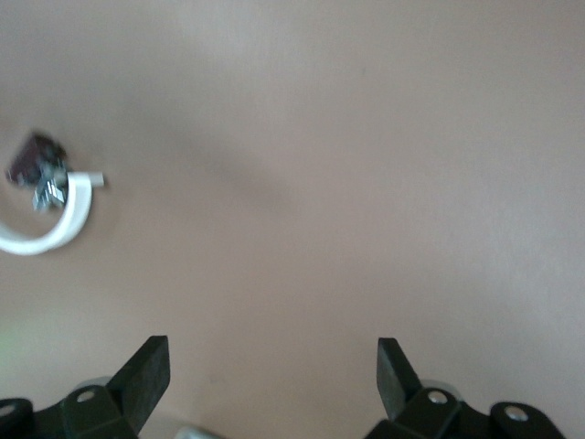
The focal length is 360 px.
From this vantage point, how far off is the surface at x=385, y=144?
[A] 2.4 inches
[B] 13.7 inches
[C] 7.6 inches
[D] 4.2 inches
B
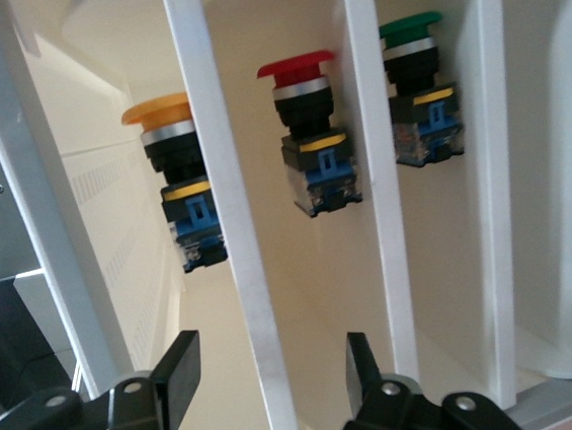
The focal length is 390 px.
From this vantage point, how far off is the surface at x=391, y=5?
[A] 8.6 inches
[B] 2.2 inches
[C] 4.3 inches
A
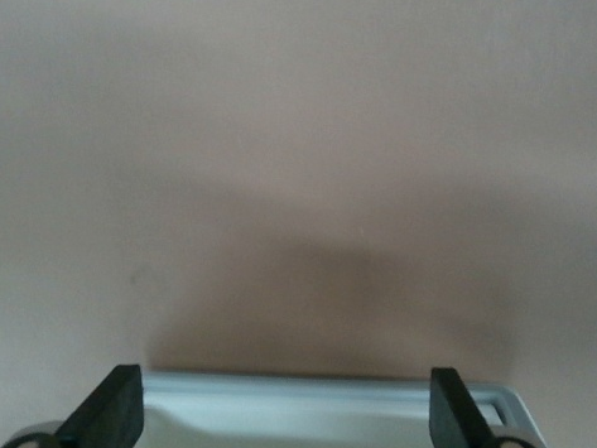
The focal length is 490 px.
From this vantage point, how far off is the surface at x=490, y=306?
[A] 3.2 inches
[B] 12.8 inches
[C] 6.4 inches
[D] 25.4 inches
B
